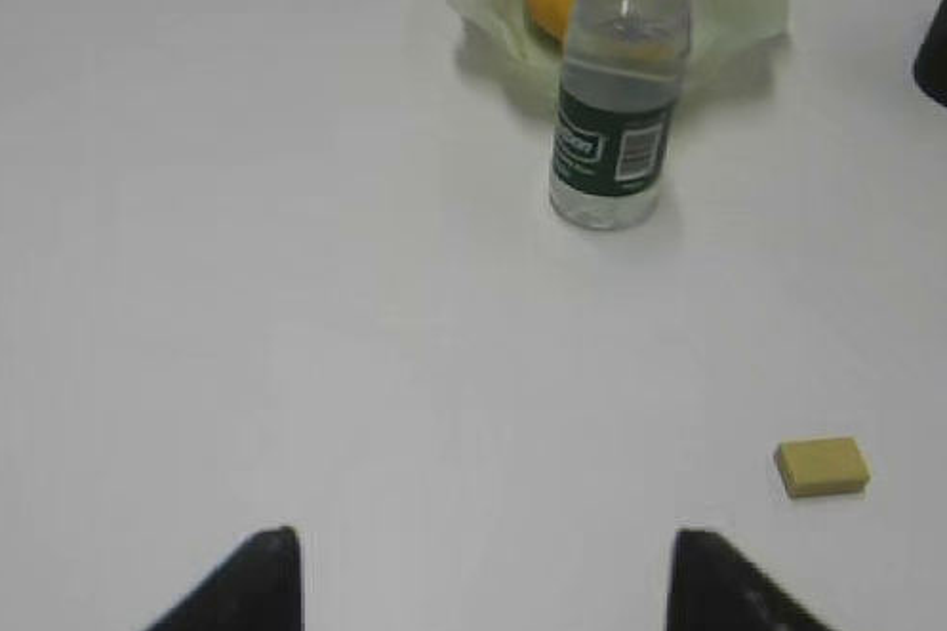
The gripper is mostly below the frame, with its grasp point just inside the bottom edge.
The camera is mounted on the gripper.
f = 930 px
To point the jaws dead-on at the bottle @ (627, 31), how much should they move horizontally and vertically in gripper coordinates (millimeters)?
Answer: 68 mm to the right; 57 mm up.
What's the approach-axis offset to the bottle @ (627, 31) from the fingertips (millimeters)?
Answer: 334 mm.
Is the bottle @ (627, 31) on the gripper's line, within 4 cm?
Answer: Nope.
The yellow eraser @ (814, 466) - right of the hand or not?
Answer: Yep.
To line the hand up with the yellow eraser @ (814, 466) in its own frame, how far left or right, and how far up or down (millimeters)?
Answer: 141 mm to the right; 109 mm down.
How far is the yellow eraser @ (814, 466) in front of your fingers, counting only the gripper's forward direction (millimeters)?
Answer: 246 mm.
